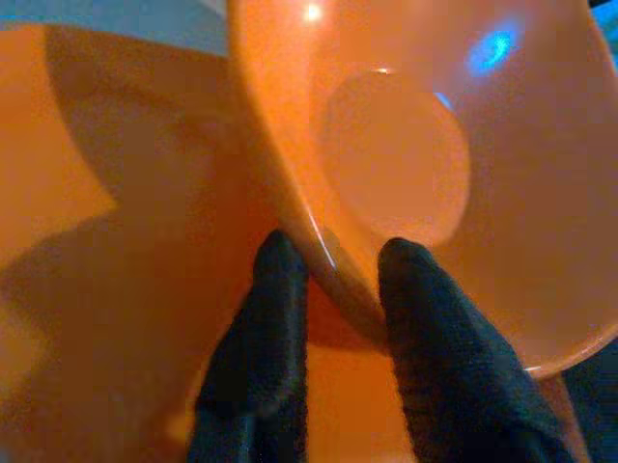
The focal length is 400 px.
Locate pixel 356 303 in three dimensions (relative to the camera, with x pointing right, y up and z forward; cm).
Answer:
(1.1, -1.6, 9.0)

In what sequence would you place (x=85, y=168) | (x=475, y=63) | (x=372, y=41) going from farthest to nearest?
(x=475, y=63)
(x=372, y=41)
(x=85, y=168)

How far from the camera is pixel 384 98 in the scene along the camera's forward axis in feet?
0.555

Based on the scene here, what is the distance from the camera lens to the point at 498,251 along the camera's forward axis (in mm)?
169

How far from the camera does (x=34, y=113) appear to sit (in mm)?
119

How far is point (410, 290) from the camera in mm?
77

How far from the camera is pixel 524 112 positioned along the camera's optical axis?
0.618 feet

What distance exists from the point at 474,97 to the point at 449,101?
0.043 ft

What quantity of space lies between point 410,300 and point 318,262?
22 millimetres

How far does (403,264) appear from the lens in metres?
0.084

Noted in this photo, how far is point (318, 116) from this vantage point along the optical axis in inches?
5.67

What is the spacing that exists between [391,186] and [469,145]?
0.205 feet

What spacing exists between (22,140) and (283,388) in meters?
0.112

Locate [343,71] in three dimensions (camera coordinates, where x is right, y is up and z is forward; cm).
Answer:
(1.3, 6.6, 15.5)

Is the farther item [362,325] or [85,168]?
[85,168]

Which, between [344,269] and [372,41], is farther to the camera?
[372,41]

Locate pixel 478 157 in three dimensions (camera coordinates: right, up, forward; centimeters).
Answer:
(8.3, 3.8, 19.1)

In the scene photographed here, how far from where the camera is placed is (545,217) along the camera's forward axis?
0.573ft

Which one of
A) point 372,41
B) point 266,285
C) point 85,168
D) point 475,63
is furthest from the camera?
point 475,63

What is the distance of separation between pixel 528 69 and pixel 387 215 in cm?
11.1

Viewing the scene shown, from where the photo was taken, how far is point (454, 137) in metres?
0.189

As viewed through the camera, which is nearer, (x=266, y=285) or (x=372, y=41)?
(x=266, y=285)

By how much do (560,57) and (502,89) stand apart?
0.095ft
